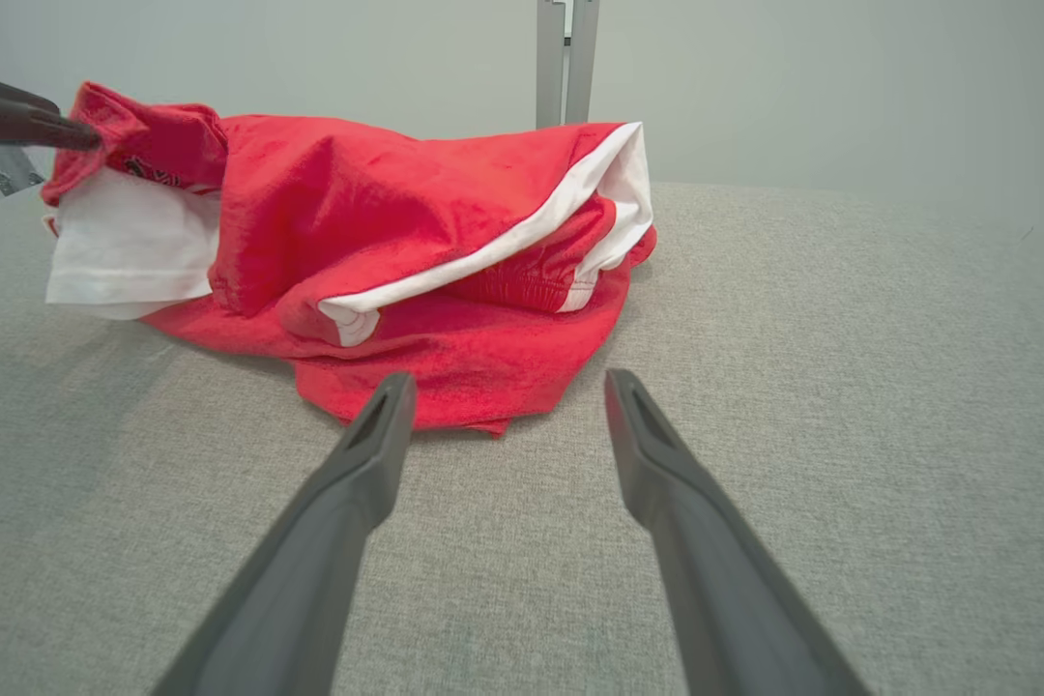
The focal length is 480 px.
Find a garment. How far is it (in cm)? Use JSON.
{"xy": [364, 252], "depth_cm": 22.3}
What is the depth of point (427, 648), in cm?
17.3
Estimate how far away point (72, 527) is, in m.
0.208
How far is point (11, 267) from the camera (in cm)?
35.9
